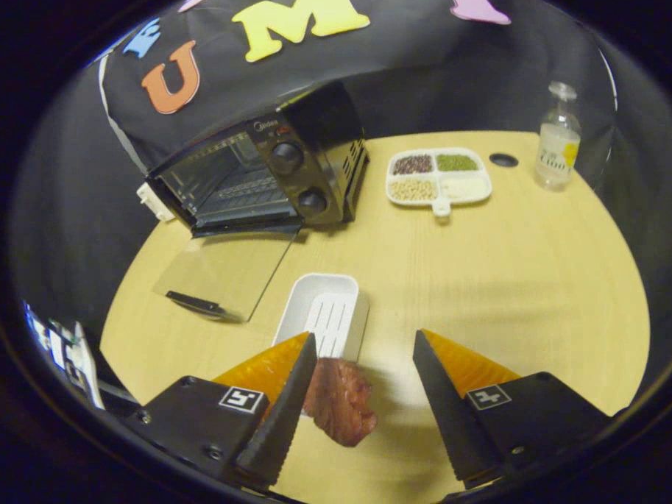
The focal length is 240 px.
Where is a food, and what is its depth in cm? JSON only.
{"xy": [409, 190], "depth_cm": 33.6}
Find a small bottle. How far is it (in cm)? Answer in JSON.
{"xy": [550, 166], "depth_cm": 25.9}
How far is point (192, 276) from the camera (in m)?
0.36
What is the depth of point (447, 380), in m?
0.08
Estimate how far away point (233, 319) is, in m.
0.27
